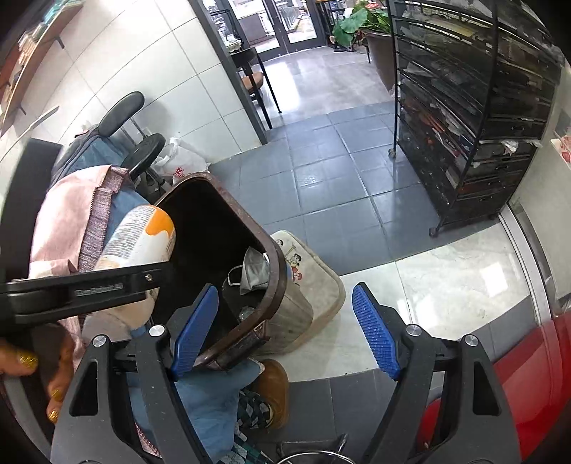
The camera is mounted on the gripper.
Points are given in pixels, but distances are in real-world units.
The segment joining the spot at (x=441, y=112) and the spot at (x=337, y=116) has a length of 0.88 m.
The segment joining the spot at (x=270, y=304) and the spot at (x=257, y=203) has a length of 0.85 m.
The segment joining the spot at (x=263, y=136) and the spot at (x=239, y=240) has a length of 0.90 m.
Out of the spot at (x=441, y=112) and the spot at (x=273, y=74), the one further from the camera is the spot at (x=273, y=74).
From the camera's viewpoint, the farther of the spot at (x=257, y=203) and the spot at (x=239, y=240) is the spot at (x=257, y=203).
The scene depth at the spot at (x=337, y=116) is 1.23 m.
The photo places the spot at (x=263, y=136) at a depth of 1.21 m.
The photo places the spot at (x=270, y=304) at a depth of 0.21 m.
